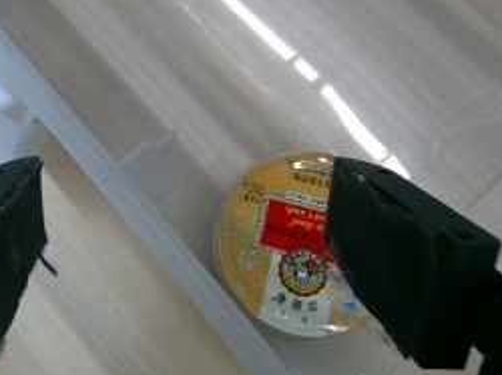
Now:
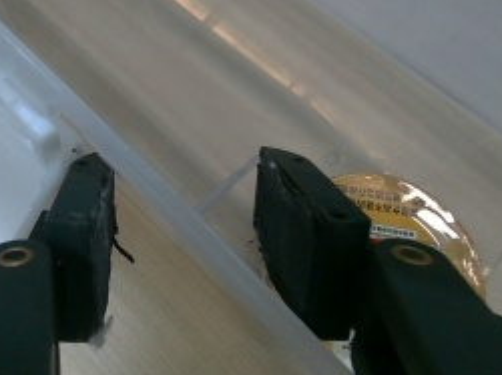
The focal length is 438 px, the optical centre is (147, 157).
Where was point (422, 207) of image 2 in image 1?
hidden
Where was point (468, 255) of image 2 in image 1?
hidden
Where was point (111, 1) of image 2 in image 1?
out of view
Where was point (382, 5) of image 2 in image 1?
out of view
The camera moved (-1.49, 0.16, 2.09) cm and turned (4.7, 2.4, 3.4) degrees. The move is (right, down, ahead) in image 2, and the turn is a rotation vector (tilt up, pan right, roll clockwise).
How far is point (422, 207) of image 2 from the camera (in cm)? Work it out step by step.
Match in image 1: hidden, so can't triangulate
Estimated depth ≈ 13.0 cm
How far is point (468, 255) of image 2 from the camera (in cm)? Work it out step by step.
Match in image 1: hidden, so can't triangulate
Estimated depth ≈ 12.3 cm
